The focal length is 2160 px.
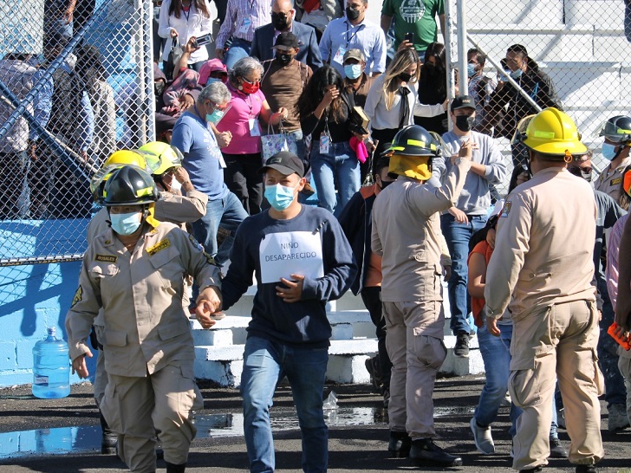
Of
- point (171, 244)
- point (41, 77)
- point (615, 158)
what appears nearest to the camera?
point (171, 244)

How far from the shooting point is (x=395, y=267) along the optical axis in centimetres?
1381

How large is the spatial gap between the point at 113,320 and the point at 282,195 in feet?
3.81

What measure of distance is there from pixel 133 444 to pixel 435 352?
2.44 metres

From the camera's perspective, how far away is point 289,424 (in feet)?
53.9

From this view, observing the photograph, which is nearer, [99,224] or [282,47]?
[99,224]

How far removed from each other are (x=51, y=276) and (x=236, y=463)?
6795 mm

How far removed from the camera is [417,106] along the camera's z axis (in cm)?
2264

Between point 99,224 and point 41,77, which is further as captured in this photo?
point 41,77

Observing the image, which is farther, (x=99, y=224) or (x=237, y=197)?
(x=237, y=197)

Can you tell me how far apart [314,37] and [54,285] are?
15.1ft

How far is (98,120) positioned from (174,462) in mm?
8875

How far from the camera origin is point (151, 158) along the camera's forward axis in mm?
14446

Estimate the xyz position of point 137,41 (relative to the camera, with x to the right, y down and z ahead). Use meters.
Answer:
(-1.65, -1.81, 20.08)

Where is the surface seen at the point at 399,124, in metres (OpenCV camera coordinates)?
(0.84, -1.12, 21.59)

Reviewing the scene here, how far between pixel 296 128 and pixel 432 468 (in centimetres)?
846

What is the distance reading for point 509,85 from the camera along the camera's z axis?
22905 mm

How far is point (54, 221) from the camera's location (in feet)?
66.8

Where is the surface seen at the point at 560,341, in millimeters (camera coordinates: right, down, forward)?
(1290, 555, 11398)

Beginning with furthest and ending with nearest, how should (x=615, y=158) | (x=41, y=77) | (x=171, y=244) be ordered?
(x=41, y=77) > (x=615, y=158) > (x=171, y=244)

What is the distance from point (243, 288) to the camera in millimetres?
12375

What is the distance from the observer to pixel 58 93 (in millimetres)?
20235

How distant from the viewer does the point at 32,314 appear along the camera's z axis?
66.0ft
